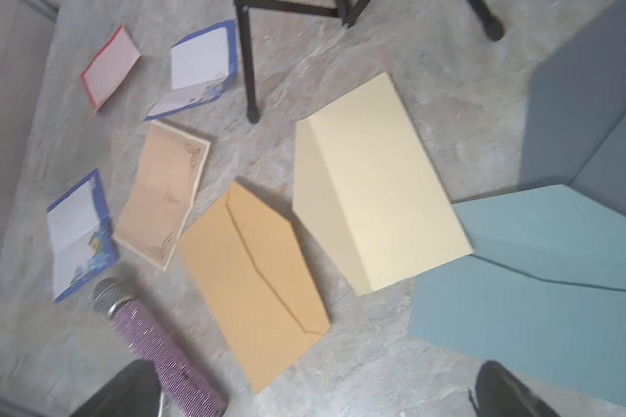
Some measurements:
To approach the small card seen at (x=204, y=59) from the side away from the cream envelope seen at (x=373, y=208), do I come in from the left or right, in the camera view? Left
If paper is unrolled rightward across the image from beyond both, which of the brown envelope seen at (x=240, y=249) or the cream envelope seen at (x=373, y=208) vanishes under it second? The cream envelope
